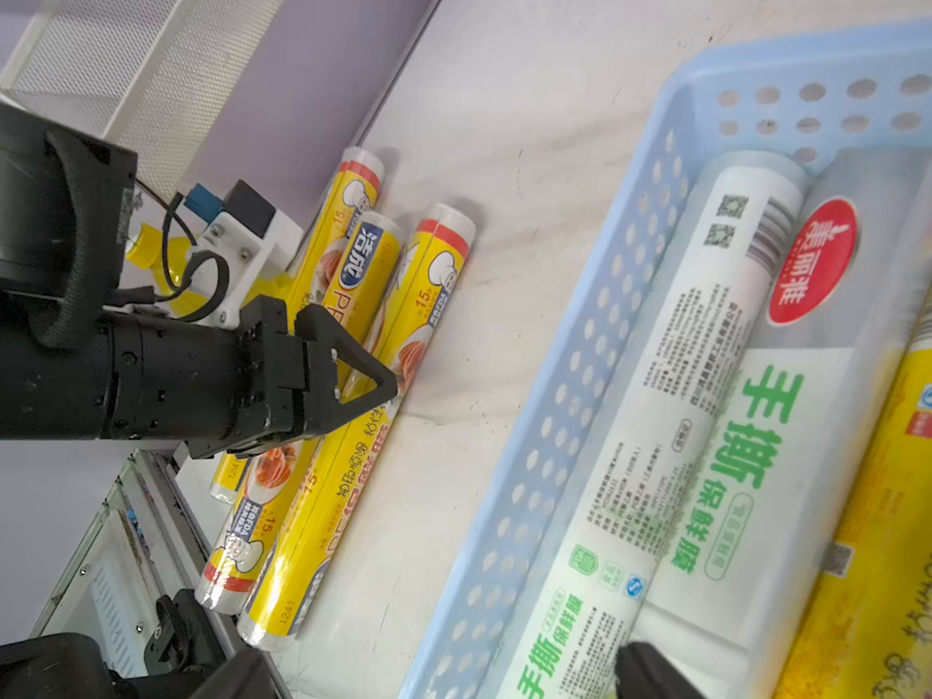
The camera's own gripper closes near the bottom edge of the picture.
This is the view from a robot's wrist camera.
tell me up or down in the wrist image to point at the light-blue basket at (808, 96)
up

In the direction the gripper is pointing, how far off is the light-blue basket at (808, 96), in centimetres? Leave out the unit.
15.3

